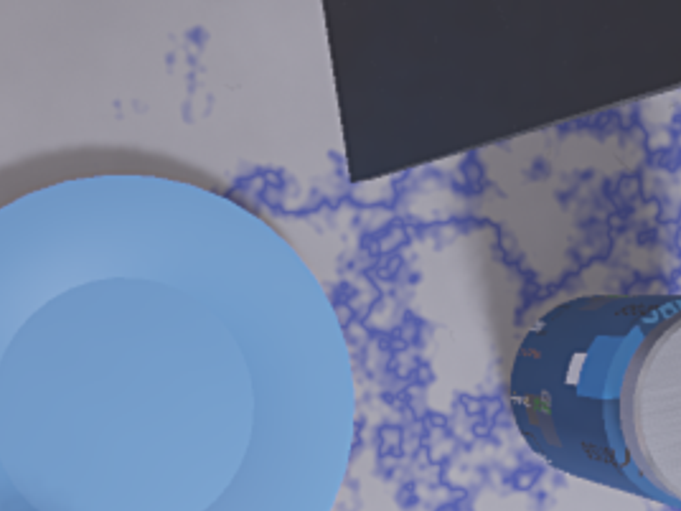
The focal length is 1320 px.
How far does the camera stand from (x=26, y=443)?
0.550m

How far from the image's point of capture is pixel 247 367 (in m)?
0.576

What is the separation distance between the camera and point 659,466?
50.0 centimetres

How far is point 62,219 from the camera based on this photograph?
0.549 m

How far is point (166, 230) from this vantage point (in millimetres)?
561

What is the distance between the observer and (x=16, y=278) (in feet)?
1.788

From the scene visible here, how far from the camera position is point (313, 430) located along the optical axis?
57.5 cm

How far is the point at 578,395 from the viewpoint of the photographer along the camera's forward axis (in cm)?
53.8
